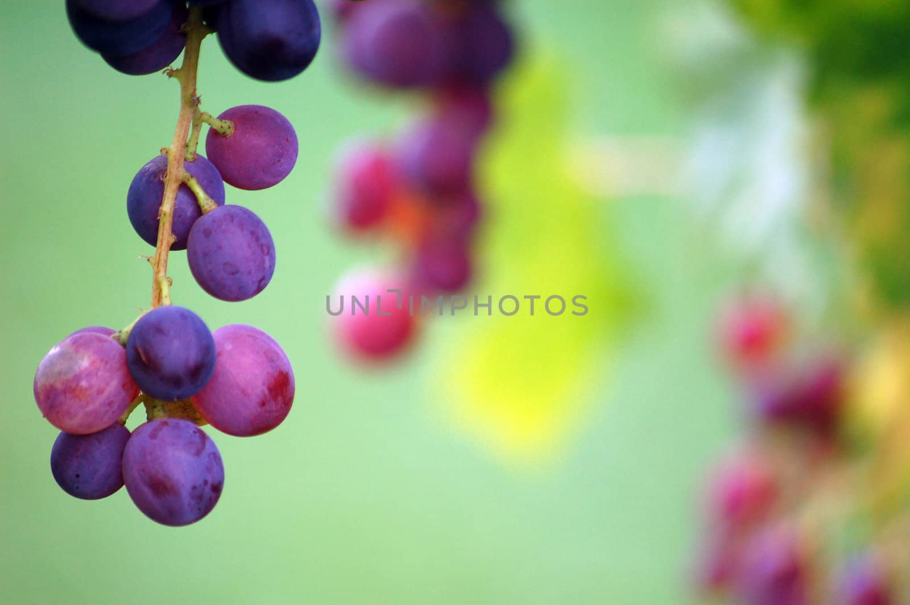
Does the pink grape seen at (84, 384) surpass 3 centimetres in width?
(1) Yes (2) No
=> 2
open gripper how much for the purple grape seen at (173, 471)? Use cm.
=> 1.9 centimetres
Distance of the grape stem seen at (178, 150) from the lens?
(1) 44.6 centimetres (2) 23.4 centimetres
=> 2
